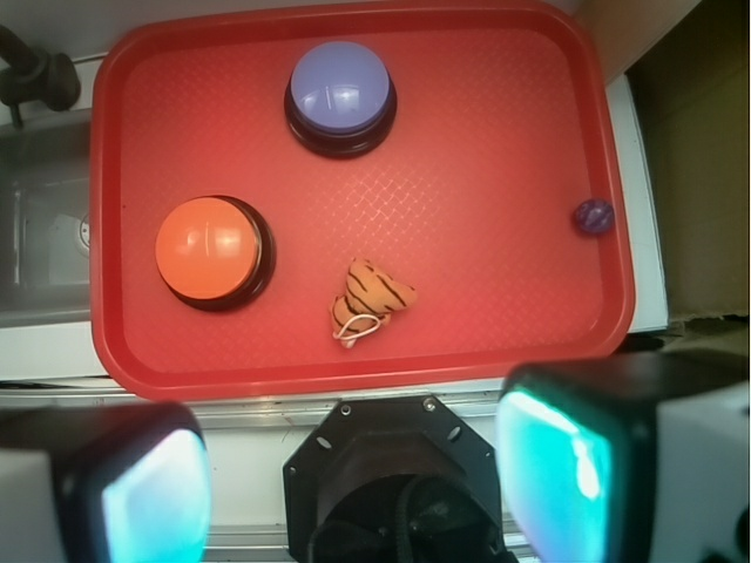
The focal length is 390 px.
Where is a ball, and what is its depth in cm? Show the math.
Pixel: (593, 216)
Opposite edges: (573, 217), (614, 217)
Apparent span = 614 - 573 = 41 px
Physical span ≈ 3.3 cm
Depth = focal length · physical span / apparent span = 390 · 3.3 / 41 = 31.4 cm
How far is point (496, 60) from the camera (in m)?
0.35
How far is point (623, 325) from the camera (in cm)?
31.3
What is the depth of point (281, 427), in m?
0.33
